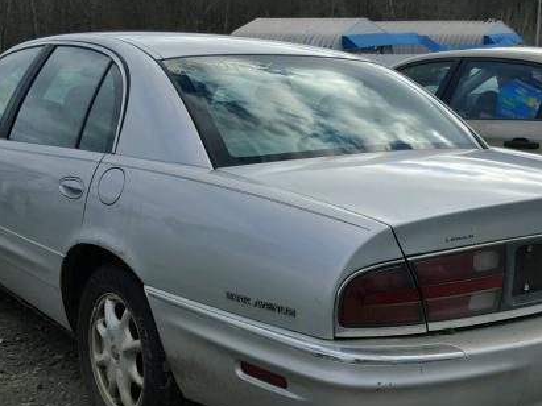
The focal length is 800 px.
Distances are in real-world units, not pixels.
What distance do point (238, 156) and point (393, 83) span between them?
115cm

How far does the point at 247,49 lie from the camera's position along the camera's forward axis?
3416mm

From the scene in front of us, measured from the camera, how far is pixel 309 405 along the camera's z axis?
2143 mm

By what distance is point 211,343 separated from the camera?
2.40m

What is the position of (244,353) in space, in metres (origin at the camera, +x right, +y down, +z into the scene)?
(-0.08, 0.43, 2.28)

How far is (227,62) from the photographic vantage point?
126 inches

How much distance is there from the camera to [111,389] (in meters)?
3.01

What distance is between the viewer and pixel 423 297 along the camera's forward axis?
7.07 ft

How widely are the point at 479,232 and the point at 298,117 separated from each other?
98cm

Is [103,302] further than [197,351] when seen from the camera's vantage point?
Yes

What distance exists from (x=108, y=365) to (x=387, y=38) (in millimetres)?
55688

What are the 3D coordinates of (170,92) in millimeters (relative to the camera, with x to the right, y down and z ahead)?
(-359, -395, 2906)

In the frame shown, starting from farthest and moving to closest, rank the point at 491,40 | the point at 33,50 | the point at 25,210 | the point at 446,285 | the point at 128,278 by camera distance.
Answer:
the point at 491,40 > the point at 33,50 > the point at 25,210 > the point at 128,278 > the point at 446,285

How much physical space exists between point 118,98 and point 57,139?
0.43 m

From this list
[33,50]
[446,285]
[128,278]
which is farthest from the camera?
[33,50]

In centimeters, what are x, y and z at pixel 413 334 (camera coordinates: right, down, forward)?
(39, 36, 217)

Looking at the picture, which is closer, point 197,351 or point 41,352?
point 197,351

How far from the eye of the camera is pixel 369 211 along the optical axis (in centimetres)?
220

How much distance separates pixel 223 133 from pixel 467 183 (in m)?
0.85

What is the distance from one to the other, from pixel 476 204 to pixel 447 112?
4.47 feet

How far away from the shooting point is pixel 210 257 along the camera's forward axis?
94.8 inches

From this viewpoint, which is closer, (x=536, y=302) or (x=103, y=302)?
(x=536, y=302)

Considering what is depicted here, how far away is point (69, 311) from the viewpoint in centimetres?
324
